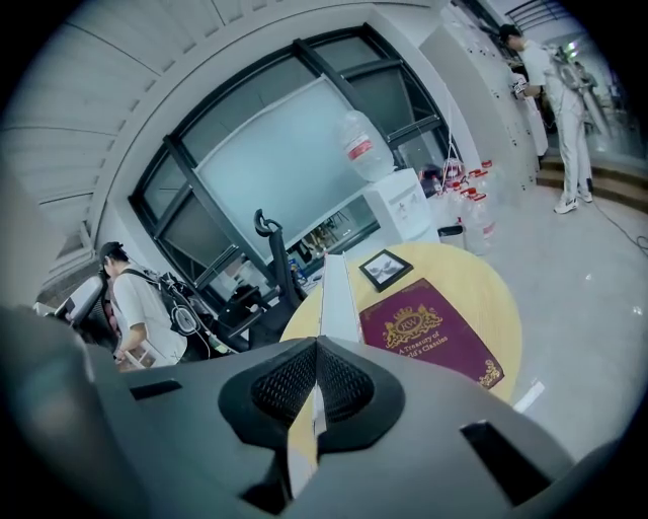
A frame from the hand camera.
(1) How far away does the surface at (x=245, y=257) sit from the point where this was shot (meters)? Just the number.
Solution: 1.55
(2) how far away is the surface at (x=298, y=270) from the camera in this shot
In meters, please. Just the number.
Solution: 1.54
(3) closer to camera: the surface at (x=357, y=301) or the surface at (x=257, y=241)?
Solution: surface at (x=357, y=301)
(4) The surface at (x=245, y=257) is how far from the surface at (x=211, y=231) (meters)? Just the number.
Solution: 0.50
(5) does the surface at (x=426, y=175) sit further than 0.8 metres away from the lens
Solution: yes
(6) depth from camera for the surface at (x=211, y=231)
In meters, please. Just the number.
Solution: 1.46
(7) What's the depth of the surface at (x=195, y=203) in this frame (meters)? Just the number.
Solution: 1.29
